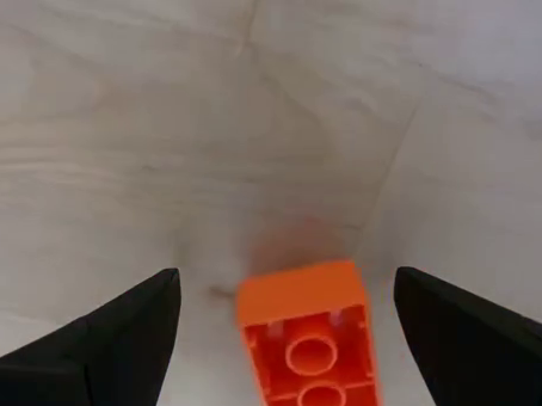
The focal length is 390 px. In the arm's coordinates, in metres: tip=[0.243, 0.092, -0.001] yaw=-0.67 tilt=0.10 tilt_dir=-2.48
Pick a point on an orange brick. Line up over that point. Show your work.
Orange brick: pixel (309, 340)
Where the gripper would land: (285, 284)
Offset right in the picture ≈ 0.006 m
Offset up in the picture ≈ -0.007 m
Picture right, in the arm's axes = (cos(yaw), sin(yaw)) = (cos(-0.67), sin(-0.67)) = (0.784, -0.621)
Picture up, in the arm's axes = (-sin(yaw), cos(yaw)) = (0.621, 0.784)
Move = offset right × picture right + offset up × picture up = 0.006 × (0.784, -0.621) + (-0.007) × (0.621, 0.784) = (0.000, -0.009) m
Target = tip + move = (0.243, 0.092) + (0.000, -0.009) = (0.243, 0.083) m
Length of the move = √(0.000² + (-0.009)²) = 0.009 m
Lined up before moving (within 0.02 m)? 0.009 < 0.02, so yes
